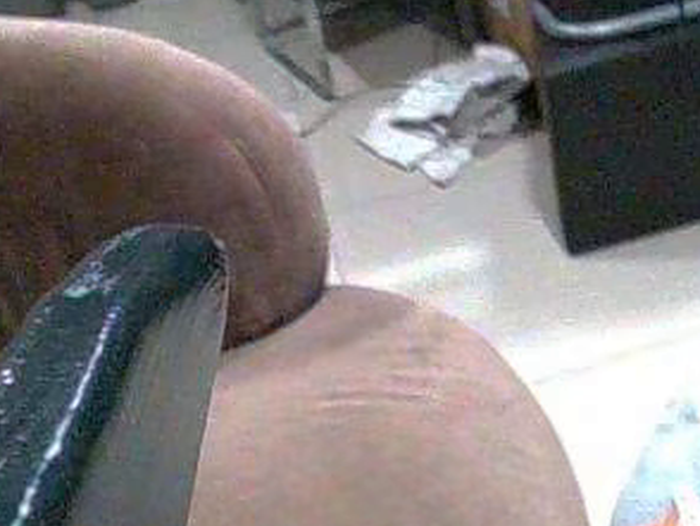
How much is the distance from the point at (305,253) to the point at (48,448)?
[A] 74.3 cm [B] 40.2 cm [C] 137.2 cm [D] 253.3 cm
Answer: A
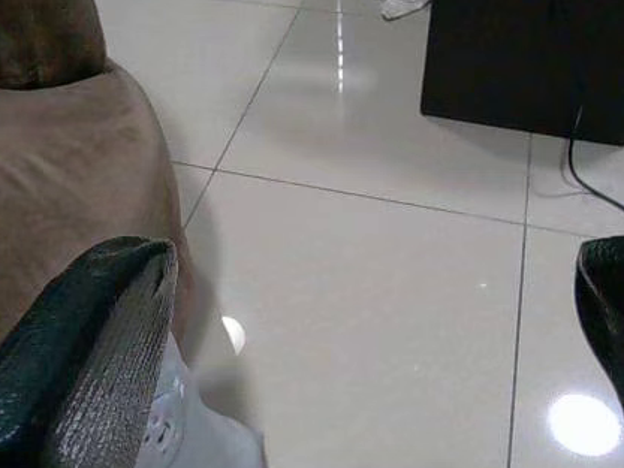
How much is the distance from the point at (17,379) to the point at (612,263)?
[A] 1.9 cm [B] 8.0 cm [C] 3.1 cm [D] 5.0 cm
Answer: B
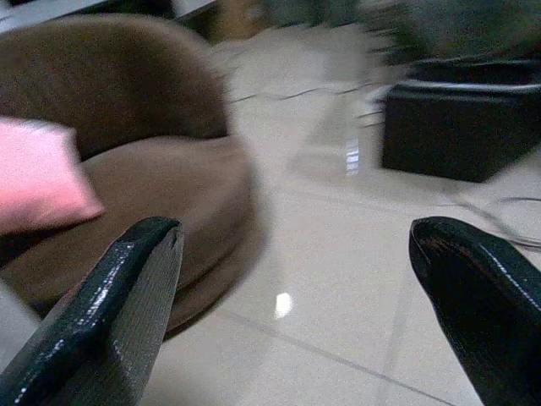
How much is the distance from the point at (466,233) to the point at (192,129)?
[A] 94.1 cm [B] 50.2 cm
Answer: A
